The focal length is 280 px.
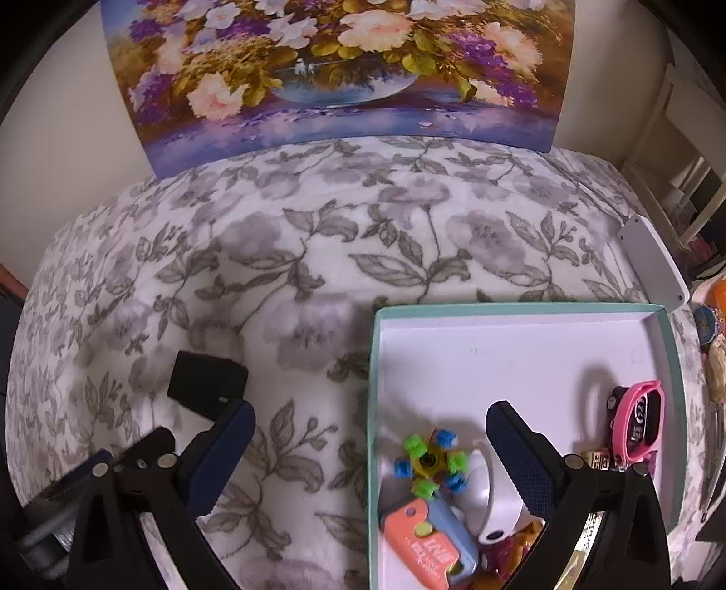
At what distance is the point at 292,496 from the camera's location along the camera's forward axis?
0.497 feet

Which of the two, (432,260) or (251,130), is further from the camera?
(251,130)

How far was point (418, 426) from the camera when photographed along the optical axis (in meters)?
0.165

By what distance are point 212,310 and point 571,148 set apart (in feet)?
1.864

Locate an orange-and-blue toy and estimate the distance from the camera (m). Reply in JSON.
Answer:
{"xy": [431, 545], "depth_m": 0.116}

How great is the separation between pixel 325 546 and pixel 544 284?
0.259 meters

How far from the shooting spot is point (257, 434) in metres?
0.168

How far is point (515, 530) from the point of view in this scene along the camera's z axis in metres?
0.124

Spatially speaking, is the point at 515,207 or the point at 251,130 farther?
the point at 251,130

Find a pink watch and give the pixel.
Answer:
(640, 422)

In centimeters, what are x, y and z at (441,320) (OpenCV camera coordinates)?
(4.9, 0.1, 17.9)

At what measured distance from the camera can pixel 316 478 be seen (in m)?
0.156

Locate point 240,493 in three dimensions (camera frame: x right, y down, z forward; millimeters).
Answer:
(-88, 120, 151)

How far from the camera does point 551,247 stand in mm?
216

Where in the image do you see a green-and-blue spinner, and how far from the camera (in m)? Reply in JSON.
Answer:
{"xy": [429, 462], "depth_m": 0.131}

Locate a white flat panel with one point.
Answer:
(654,258)

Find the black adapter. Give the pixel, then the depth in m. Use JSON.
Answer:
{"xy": [207, 386], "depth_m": 0.154}

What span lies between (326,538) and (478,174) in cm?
35.3

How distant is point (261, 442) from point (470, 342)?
158mm

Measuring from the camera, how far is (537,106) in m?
0.225

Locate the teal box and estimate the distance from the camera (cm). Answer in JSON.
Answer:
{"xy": [374, 363], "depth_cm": 15.5}

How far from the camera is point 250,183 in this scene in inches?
10.55

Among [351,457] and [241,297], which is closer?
[351,457]
